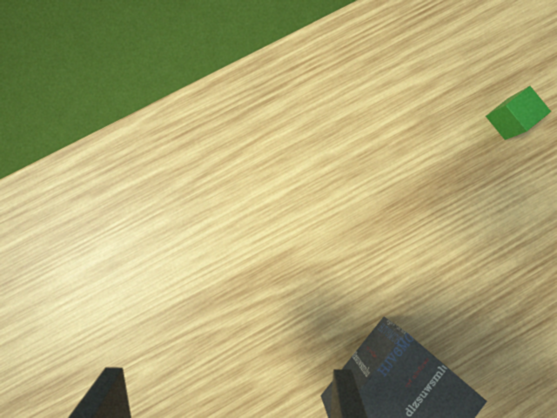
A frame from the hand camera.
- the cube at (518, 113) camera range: 0.23 m
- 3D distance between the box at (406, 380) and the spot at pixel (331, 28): 0.24 m
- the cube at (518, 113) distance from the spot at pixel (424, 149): 0.06 m
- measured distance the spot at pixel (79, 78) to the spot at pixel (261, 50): 1.03 m
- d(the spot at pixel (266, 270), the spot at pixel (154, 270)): 0.08 m
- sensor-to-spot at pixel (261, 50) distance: 0.25 m
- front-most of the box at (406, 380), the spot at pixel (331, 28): The box at (406, 380)
